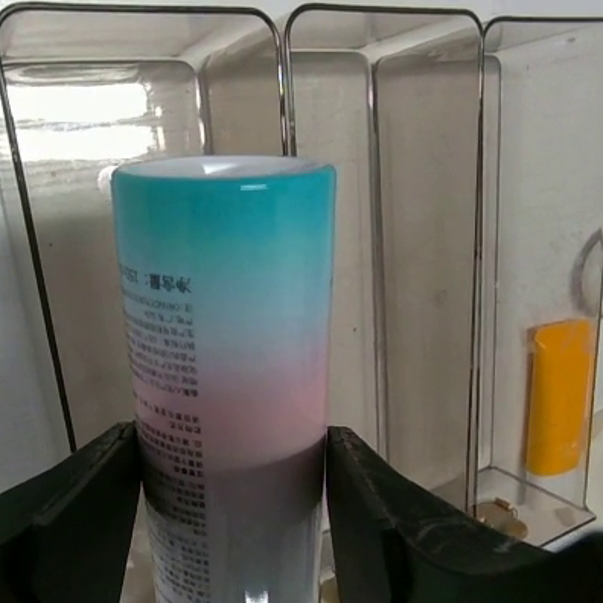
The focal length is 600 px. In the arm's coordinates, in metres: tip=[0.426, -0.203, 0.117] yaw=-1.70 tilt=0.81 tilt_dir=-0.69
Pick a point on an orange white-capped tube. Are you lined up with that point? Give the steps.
Orange white-capped tube: pixel (561, 373)
Where the gripper would land if it went straight down: (232, 438)
Gap right in the picture ~ 0.252 m
Gap up in the picture ~ -0.028 m, after correcting for the viewing angle (in raw pixels, the point is above the landing spot)
Picture right, in the arm's axes = (cos(yaw), sin(yaw)) = (cos(-1.70), sin(-1.70)) = (-0.129, -0.992)
Picture up, in the arm's axes = (-sin(yaw), cos(yaw)) = (0.992, -0.129)
Move = gap right * picture right + gap up * picture up = 0.252 * (-0.129, -0.992) + (-0.028) * (0.992, -0.129) = (-0.060, -0.246) m
Goal = tip + move = (0.426, -0.203) + (-0.060, -0.246) = (0.366, -0.449) m
Length of the move = sqrt((-0.060)**2 + (-0.246)**2) = 0.253 m
Lined up (within 0.02 m)? 0.253 >= 0.02, so no
